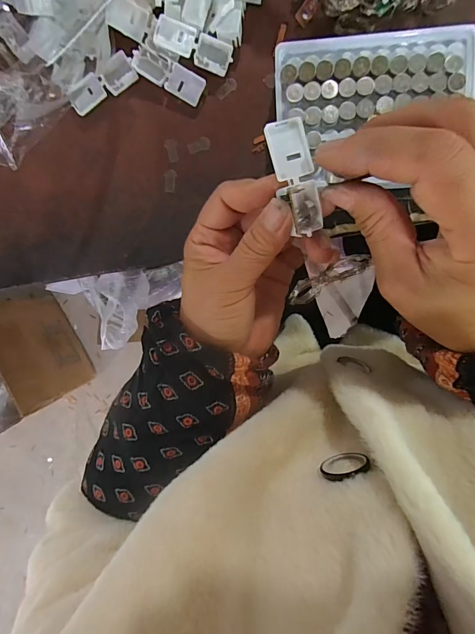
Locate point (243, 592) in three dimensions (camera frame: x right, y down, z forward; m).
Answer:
(0.003, 0.121, 0.159)

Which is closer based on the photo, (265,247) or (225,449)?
(265,247)

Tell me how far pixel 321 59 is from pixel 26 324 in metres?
0.89

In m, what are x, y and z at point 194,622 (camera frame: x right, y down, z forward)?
(-0.018, 0.125, 0.148)

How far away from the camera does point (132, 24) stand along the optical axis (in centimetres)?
26.0

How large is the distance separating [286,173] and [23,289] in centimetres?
108.6

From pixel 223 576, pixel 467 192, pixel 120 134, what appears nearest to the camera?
pixel 467 192

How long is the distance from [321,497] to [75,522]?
19.6 centimetres

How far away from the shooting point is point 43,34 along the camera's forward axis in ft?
0.89

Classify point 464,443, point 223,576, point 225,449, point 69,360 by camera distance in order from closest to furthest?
point 223,576, point 464,443, point 225,449, point 69,360

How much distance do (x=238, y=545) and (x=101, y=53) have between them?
0.34m

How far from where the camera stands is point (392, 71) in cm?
23.6

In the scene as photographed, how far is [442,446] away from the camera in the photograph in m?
0.19

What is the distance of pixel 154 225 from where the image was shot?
299mm

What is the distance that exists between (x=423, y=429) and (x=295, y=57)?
0.25m

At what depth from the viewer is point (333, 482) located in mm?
178

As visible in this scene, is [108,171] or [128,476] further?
[108,171]

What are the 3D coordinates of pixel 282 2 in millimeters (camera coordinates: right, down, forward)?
(33, -233, 268)

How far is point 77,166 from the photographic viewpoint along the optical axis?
29.6 cm

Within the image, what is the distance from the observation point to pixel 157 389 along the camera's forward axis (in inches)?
9.20

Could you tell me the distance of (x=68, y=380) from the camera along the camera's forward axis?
3.083 ft

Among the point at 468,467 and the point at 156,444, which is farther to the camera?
the point at 156,444

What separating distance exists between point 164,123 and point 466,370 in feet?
0.89
